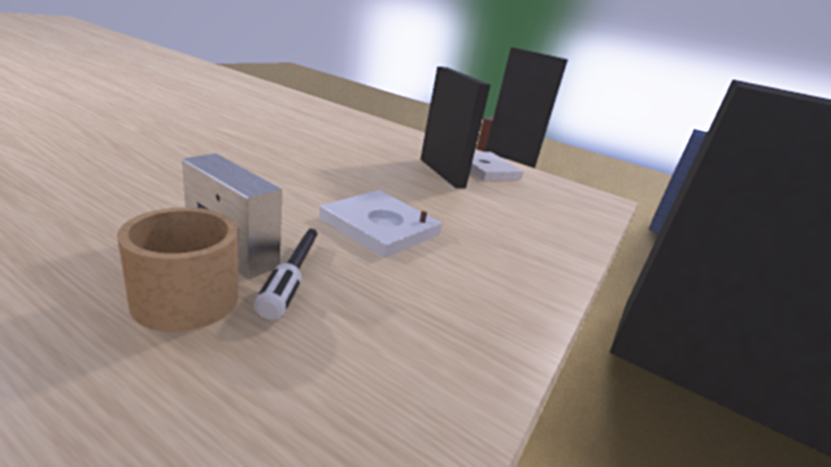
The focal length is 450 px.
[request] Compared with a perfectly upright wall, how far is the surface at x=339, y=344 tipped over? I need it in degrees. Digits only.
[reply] 90
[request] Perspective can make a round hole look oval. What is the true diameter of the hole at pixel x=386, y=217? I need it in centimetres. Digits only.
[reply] 3.1
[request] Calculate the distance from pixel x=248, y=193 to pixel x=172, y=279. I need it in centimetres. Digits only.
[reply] 6.8
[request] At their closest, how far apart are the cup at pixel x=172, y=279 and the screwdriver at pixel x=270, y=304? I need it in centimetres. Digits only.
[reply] 1.3
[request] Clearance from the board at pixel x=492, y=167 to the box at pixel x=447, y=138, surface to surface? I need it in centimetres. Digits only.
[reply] 3.6
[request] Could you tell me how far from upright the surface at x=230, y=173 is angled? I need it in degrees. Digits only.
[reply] 90
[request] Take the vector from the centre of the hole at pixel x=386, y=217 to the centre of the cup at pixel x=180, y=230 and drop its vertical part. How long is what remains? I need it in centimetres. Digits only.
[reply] 16.7
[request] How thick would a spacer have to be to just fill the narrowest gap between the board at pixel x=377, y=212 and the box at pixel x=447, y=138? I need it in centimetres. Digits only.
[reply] 10.4
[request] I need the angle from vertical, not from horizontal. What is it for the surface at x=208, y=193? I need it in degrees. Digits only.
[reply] 0
